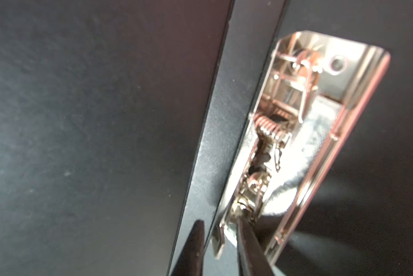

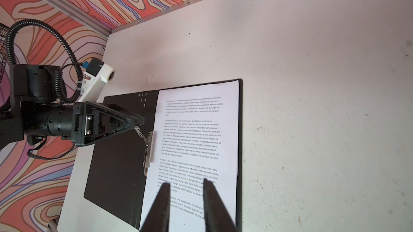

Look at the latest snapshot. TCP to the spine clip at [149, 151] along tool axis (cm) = 24.4
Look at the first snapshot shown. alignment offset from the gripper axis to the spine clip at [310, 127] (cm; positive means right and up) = (3.6, 5.3)
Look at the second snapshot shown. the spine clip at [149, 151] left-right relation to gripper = left
